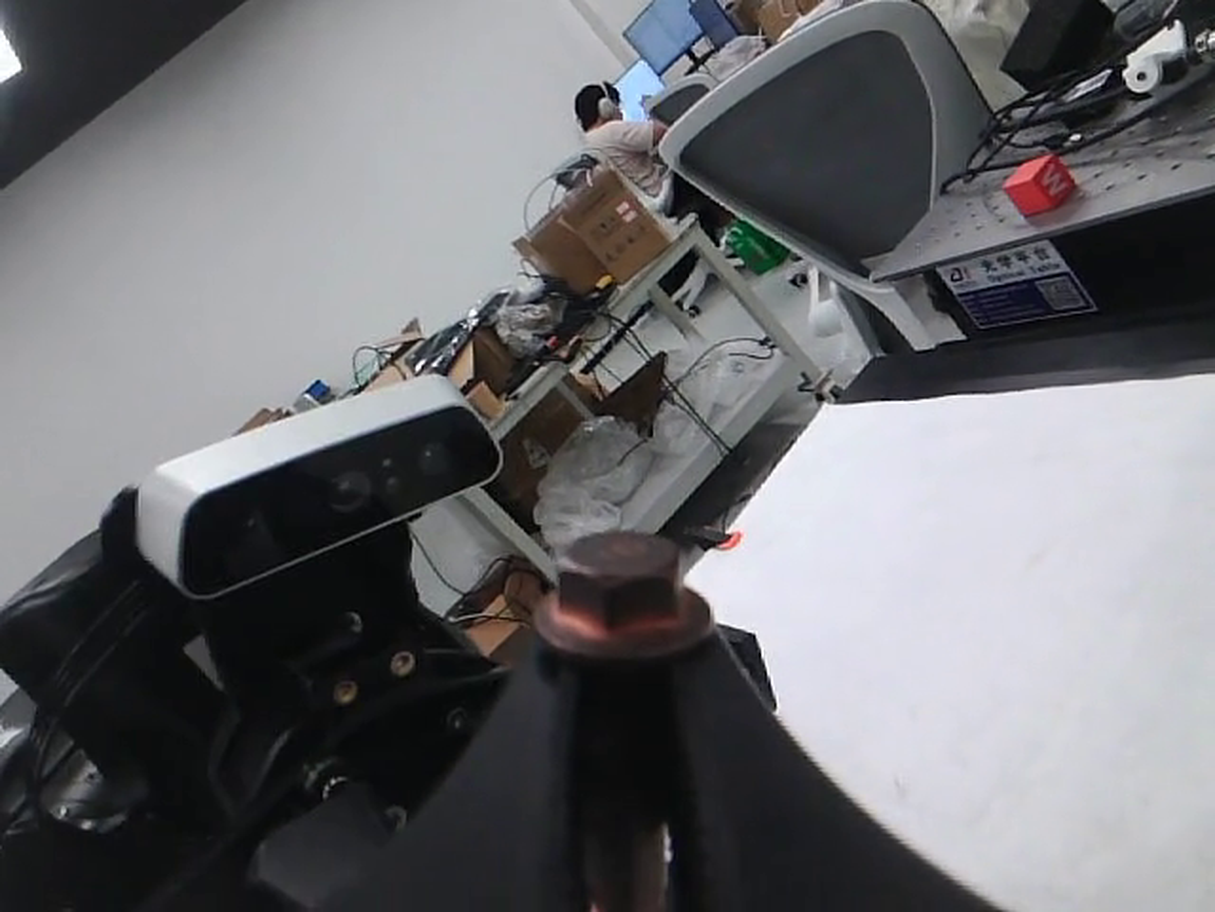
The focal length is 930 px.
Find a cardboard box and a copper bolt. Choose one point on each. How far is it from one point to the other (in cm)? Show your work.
Cardboard box: at (600, 209), depth ≈ 301.5 cm
Copper bolt: at (621, 607), depth ≈ 10.2 cm
Offset across the image ≈ 68.7 cm
Depth offset = 301.5 - 10.2 = 291.3 cm
Straight-line distance = √(offset across the image² + depth offset²) = √(68.7² + 291.3²) = 299.3 cm
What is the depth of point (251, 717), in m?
0.239
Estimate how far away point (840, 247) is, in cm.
153.1
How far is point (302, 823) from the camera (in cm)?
21.5
